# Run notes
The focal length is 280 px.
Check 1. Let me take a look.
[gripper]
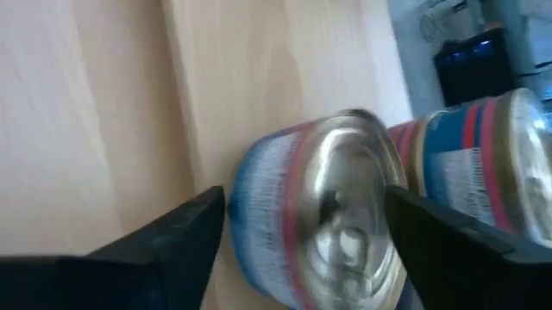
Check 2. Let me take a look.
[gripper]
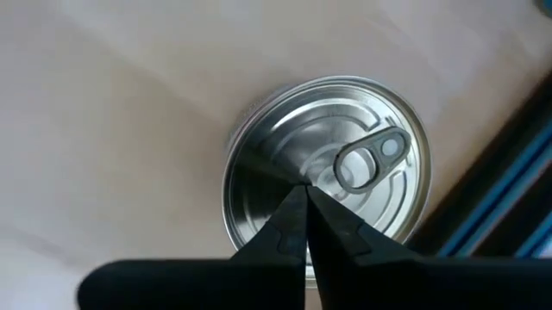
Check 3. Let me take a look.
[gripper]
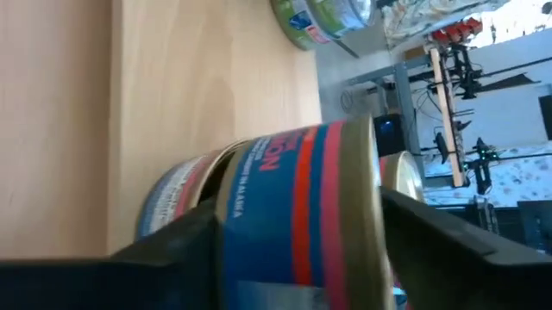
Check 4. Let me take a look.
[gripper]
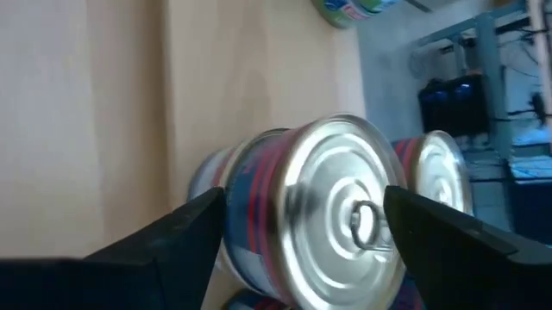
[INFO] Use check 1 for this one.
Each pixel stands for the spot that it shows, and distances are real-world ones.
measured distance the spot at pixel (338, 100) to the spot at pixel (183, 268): 15.0 cm
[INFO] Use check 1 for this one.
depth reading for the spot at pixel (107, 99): 15.2 cm
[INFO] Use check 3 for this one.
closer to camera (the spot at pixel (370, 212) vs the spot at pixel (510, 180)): the spot at pixel (370, 212)
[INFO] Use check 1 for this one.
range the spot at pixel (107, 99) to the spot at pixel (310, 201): 12.3 cm
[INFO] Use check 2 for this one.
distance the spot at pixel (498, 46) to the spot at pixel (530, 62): 2.9 cm
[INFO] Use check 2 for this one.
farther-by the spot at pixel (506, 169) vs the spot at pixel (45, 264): 3.4 cm
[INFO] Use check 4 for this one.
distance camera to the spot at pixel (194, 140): 16.7 cm
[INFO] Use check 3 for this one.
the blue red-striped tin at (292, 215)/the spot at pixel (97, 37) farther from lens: the spot at pixel (97, 37)
